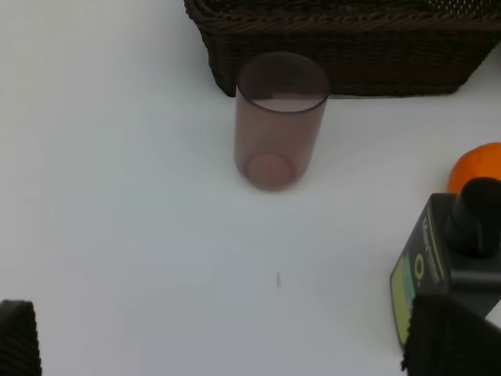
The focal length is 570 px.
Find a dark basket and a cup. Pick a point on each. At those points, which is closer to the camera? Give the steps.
Dark basket: pixel (342, 33), depth ≈ 46.6 cm
Cup: pixel (279, 121), depth ≈ 39.8 cm
Depths: 39.8 < 46.6
Answer: cup
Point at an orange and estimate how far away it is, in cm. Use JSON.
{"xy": [478, 168], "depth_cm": 43.1}
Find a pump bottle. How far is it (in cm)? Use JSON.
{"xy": [450, 267], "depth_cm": 30.5}
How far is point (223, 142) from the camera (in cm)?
50.6
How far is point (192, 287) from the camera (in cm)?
41.2
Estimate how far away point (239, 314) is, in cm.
40.0
